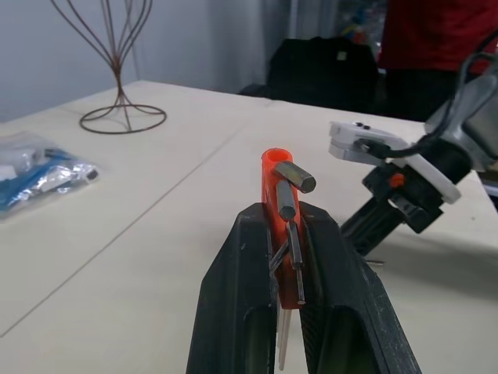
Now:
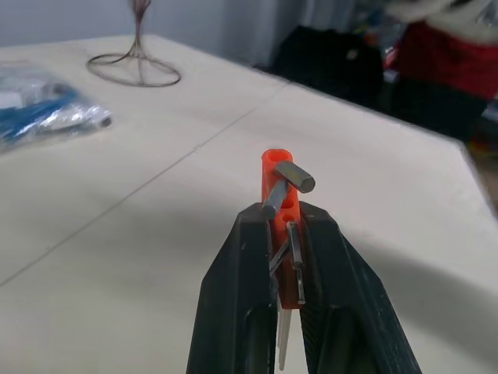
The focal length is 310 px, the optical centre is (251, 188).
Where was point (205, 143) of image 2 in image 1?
[188, 177]
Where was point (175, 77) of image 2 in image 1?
[161, 117]
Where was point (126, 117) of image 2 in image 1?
[113, 165]
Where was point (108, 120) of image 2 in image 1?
[94, 172]
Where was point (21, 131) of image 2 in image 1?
[15, 198]
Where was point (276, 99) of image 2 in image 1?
[261, 118]
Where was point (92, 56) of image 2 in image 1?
[83, 115]
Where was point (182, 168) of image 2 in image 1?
[165, 206]
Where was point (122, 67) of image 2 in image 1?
[111, 119]
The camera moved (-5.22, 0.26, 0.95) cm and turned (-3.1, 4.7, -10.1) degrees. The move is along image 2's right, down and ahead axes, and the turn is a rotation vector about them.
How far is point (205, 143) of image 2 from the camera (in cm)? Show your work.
In image 1: (188, 177)
Lens distortion: small
Without the rotation = (188, 177) rotated by (3.1, -4.7, 10.1) degrees = (165, 146)
Parallax in x = 165 - 205 = -40 px
Pixels from centre = 165 - 251 = -86 px
Depth = (focal length * move right - pixels from centre * move ahead) / parallax = (310 * (-5.22) - (-86) * 0.95) / (-40) = (-1618.2 - (-81.7)) / (-40) = -1536.5 / (-40) = 38.4 cm
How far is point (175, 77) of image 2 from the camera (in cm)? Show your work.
In image 1: (161, 117)
Lens distortion: small
Without the rotation = (161, 117) rotated by (3.1, -4.7, 10.1) degrees = (147, 79)
Parallax in x = 147 - 175 = -28 px
Pixels from centre = 147 - 251 = -104 px
Depth = (focal length * move right - pixels from centre * move ahead) / parallax = (310 * (-5.22) - (-104) * 0.95) / (-28) = (-1618.2 - (-98.8)) / (-28) = -1519.4 / (-28) = 54.3 cm
